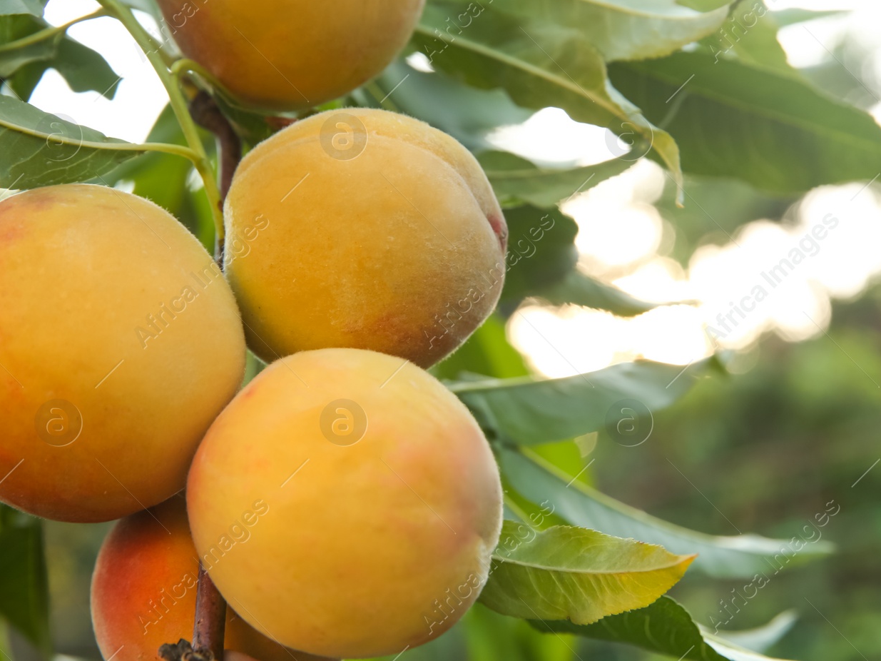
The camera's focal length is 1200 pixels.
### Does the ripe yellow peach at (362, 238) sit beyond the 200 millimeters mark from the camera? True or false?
True

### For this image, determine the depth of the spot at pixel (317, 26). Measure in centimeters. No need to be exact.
30

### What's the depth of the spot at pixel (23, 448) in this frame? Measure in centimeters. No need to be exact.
25

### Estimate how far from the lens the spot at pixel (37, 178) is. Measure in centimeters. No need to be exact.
28

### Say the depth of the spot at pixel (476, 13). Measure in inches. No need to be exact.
15

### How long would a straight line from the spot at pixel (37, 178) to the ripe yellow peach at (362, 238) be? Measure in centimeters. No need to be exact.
8

